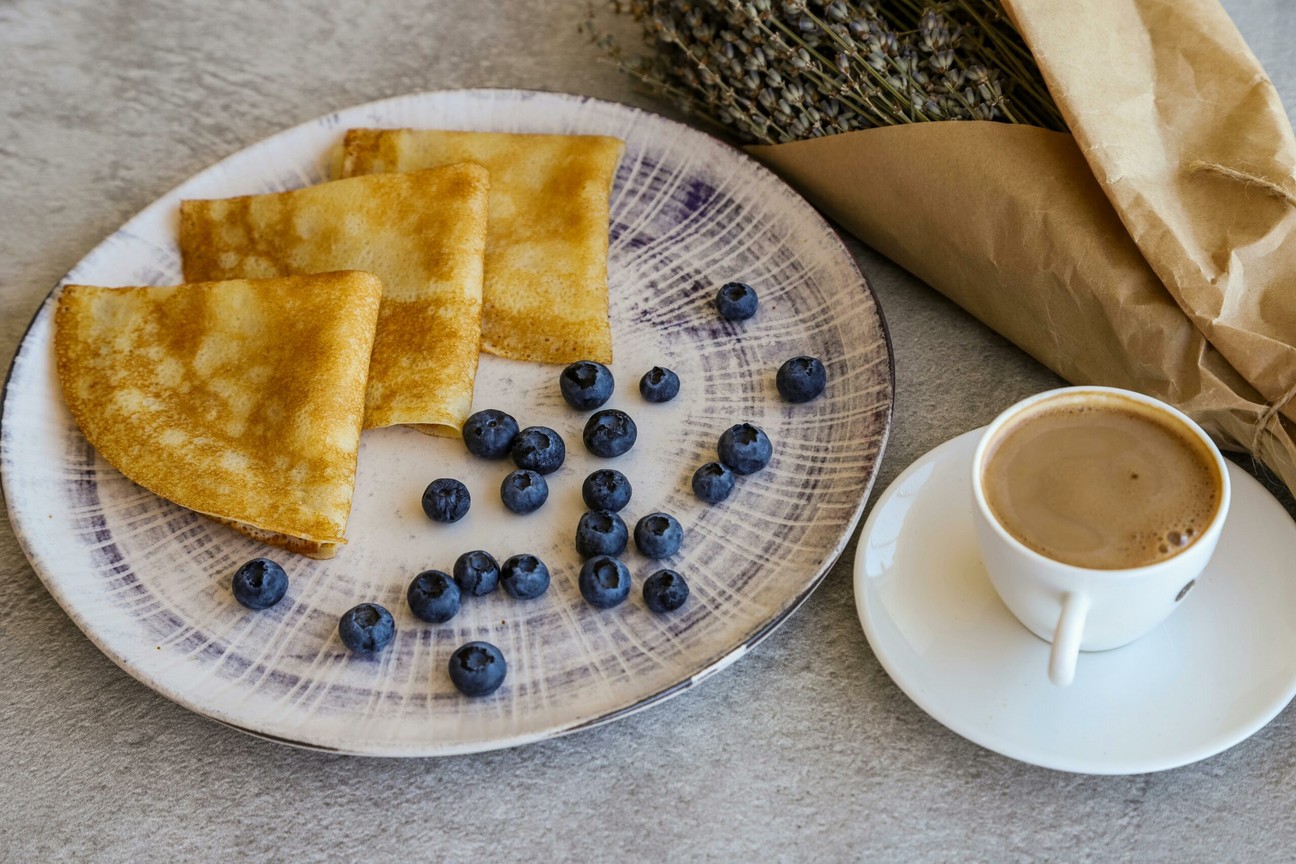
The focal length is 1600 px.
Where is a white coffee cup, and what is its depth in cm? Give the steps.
Location: (1086, 589)
Opposite edges: (1065, 686), (1107, 387)
Size in the image = sqrt((1107 - 1065)^2 + (686 - 387)^2) = 302 px
Actual size ≈ 8.1 cm
Depth = focal length * actual size / size in the image = 1600 * 8.1 / 302 = 42.9 cm
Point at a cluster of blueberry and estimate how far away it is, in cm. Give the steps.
Location: (534, 490)
Opposite edges: (244, 604), (819, 365)
Size in the image = sqrt((819 - 244)^2 + (604 - 365)^2) = 623 px
Actual size ≈ 19.8 cm
Depth = focal length * actual size / size in the image = 1600 * 19.8 / 623 = 50.9 cm
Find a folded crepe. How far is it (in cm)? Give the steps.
Location: (228, 394)
Opposite edges: (54, 332), (358, 443)
Size in the image = sqrt((358 - 54)^2 + (443 - 332)^2) = 324 px
Actual size ≈ 11.0 cm
Depth = focal length * actual size / size in the image = 1600 * 11.0 / 324 = 54.3 cm
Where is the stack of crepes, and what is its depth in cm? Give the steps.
Location: (338, 320)
Opposite edges: (93, 445), (611, 184)
Size in the image = sqrt((611 - 93)^2 + (445 - 184)^2) = 580 px
Actual size ≈ 20.5 cm
Depth = focal length * actual size / size in the image = 1600 * 20.5 / 580 = 56.6 cm
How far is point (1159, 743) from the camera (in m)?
0.43
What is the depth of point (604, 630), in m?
0.48
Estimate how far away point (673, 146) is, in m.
0.63
